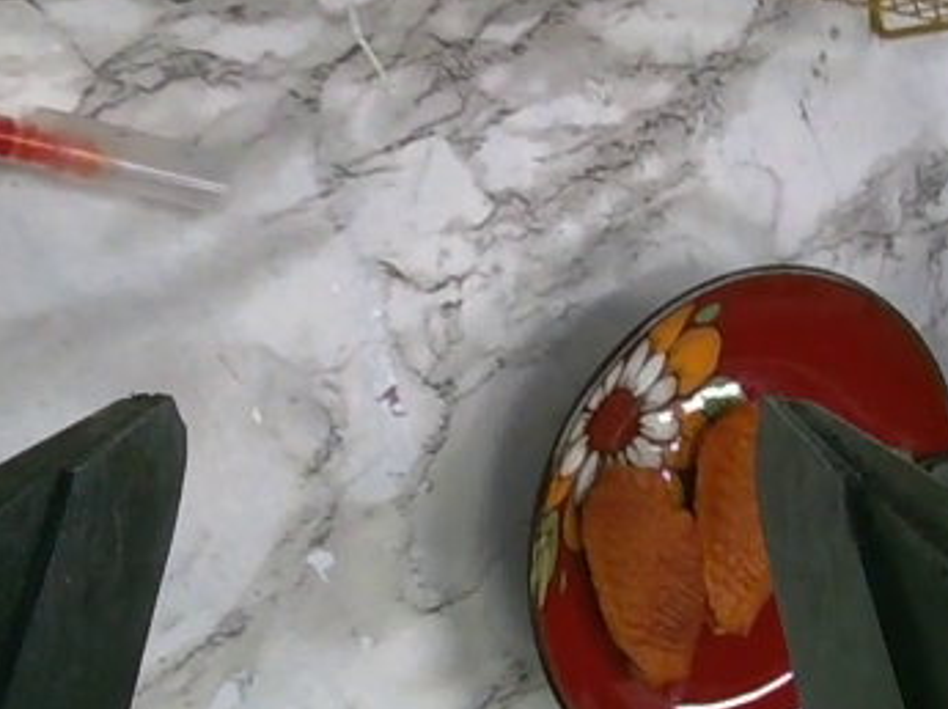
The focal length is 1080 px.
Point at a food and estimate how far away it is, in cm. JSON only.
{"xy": [644, 542], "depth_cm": 29.9}
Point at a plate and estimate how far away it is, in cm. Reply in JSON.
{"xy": [790, 331], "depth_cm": 32.6}
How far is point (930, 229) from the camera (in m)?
0.445
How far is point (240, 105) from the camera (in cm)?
26.5
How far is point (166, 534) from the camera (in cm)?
14.4
